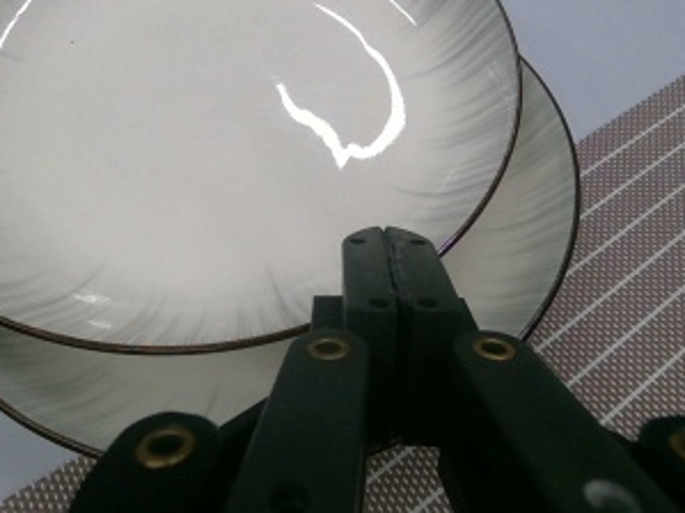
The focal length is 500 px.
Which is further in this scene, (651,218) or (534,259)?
(651,218)

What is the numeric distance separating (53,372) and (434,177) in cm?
12.1

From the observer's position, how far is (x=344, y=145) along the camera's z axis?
17.7cm

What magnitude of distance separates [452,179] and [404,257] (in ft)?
0.240

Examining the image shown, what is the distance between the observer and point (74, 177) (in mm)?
172

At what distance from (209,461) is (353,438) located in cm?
1.6

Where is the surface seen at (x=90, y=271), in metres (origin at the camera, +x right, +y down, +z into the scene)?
(-0.077, 0.005, 0.151)

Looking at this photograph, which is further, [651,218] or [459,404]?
[651,218]

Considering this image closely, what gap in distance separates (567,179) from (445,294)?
0.075 metres

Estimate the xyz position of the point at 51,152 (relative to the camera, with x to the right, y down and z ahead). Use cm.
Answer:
(-10.3, -3.7, 17.6)

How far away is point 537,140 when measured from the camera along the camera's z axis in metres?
0.148

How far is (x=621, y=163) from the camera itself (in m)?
0.184

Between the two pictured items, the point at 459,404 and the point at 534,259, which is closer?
the point at 459,404

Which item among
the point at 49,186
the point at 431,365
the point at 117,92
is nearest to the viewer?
the point at 431,365

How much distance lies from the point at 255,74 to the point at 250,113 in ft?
0.061

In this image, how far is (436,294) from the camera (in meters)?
0.082

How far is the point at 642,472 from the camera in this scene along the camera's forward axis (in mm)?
48

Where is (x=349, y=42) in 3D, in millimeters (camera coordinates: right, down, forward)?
(3, -83, 192)

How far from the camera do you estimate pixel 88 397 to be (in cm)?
11.1

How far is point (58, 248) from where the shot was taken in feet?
0.510

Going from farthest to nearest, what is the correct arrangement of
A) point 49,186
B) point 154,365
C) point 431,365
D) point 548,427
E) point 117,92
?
point 117,92 → point 49,186 → point 154,365 → point 431,365 → point 548,427

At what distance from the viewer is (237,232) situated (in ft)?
0.535

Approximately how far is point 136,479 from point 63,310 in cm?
9.8
